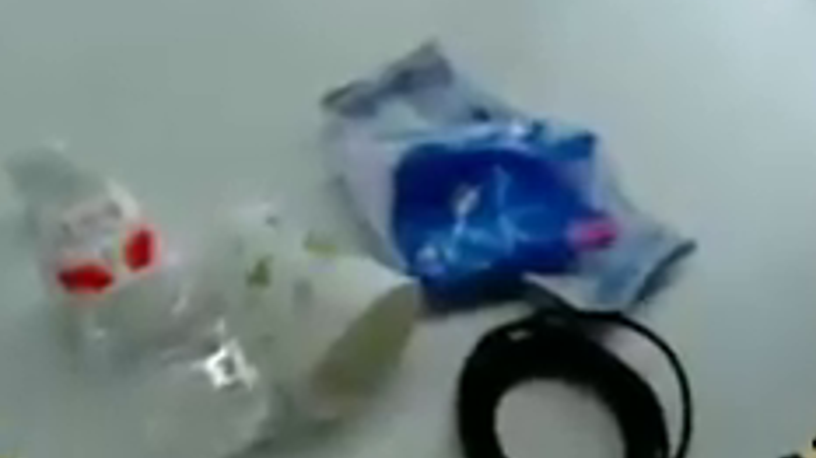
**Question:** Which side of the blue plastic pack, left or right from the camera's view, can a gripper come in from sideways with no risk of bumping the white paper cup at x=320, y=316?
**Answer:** Right

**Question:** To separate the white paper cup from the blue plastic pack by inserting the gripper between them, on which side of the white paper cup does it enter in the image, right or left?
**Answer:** Right

